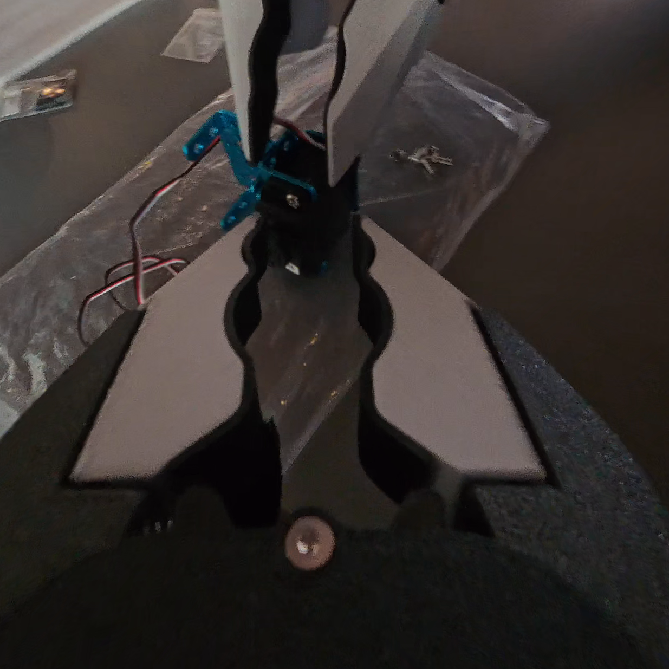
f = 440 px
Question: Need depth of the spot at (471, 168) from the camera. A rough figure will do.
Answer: Roughly 8in

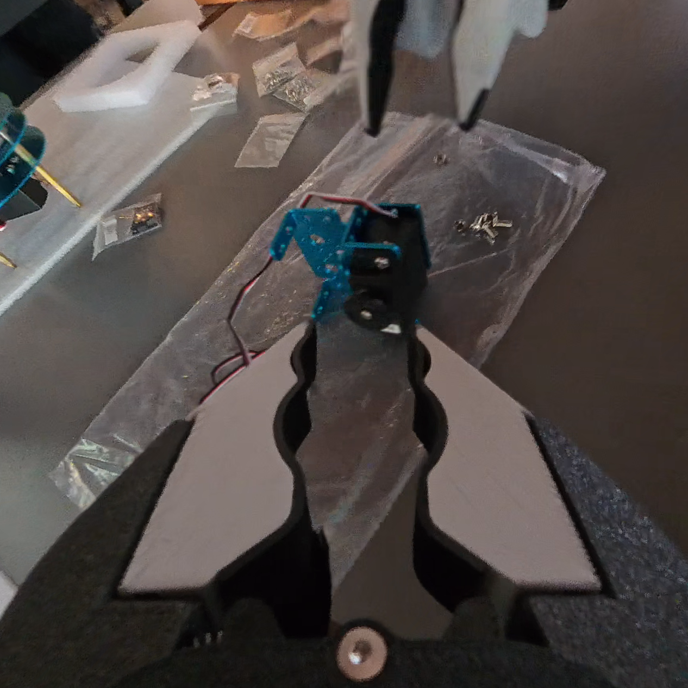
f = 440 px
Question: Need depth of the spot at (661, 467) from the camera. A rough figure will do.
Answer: Roughly 6in

